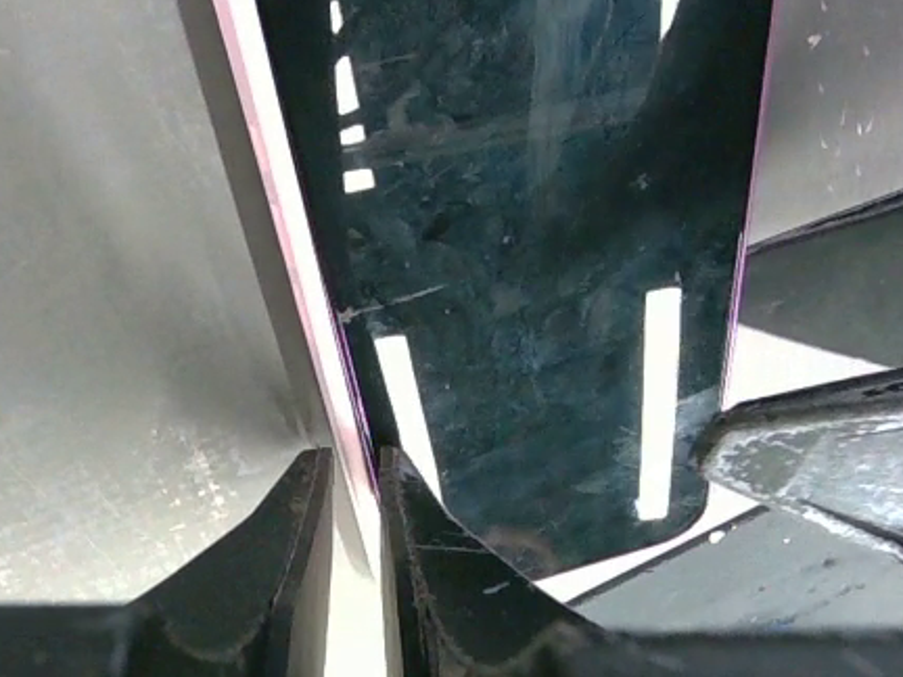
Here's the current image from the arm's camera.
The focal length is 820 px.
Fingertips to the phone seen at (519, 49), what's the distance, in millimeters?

76mm

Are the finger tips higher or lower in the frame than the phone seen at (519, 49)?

lower

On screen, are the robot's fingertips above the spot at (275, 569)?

yes

